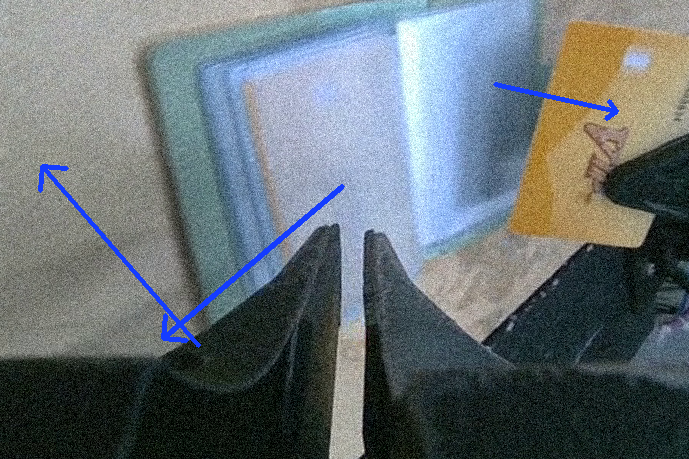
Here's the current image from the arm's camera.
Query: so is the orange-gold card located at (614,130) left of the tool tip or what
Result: no
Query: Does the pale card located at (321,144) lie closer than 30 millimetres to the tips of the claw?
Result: no
